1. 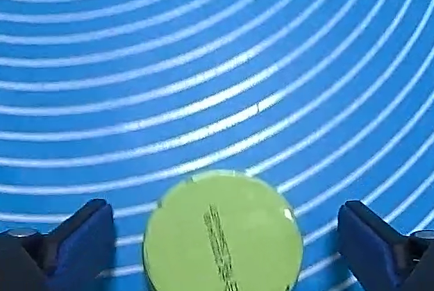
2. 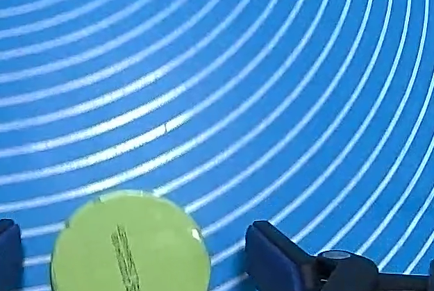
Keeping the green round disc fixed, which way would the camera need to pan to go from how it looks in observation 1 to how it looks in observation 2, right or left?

right

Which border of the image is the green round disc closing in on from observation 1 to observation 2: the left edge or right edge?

left edge

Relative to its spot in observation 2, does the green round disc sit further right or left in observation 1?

right

